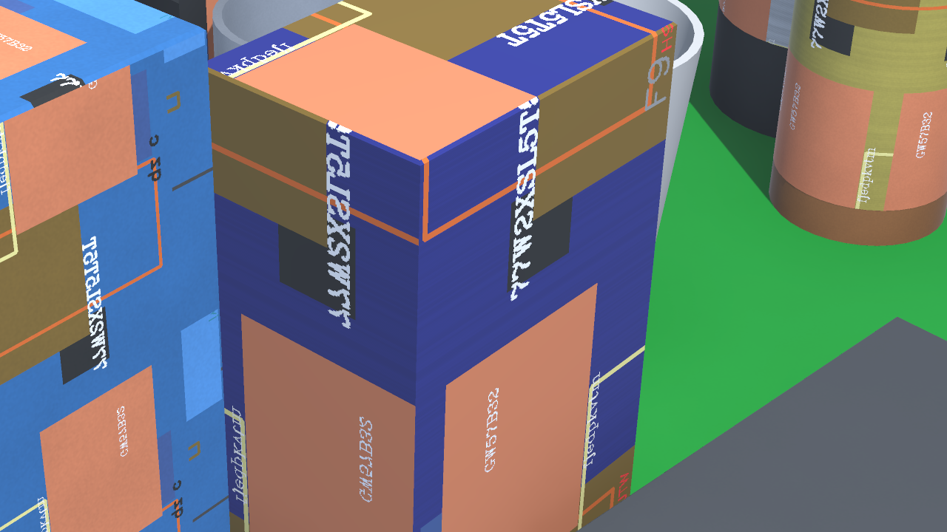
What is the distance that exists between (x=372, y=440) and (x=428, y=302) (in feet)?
0.153

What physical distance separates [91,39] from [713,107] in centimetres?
47.7

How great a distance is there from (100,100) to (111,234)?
1.05 inches

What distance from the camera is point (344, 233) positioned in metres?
0.432

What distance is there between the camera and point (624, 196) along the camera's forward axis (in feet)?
1.585

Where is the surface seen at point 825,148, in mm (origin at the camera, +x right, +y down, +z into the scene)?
(126, -42, 669)

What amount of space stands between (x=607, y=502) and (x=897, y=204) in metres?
0.196

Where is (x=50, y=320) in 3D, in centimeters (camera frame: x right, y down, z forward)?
(-7.4, 1.0, 32.7)

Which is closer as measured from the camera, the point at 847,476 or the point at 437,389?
the point at 437,389

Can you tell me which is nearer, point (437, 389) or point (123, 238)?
point (123, 238)

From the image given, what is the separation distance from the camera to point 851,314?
25.34 inches

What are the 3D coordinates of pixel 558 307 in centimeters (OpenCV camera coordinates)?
(2.2, 1.0, 47.7)

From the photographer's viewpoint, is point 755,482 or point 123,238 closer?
point 123,238

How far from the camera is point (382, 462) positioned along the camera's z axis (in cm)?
45.8

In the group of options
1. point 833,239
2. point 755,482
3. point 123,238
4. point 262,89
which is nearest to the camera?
point 123,238

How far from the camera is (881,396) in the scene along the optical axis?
563 millimetres

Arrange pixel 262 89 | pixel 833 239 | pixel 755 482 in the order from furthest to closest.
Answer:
1. pixel 833 239
2. pixel 755 482
3. pixel 262 89

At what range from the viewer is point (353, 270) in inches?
17.12

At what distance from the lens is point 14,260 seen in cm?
31.4

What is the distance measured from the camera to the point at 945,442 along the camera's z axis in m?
0.545

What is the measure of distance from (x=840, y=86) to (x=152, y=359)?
36.5 centimetres

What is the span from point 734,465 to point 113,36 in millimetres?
265

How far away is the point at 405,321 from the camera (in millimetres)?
430
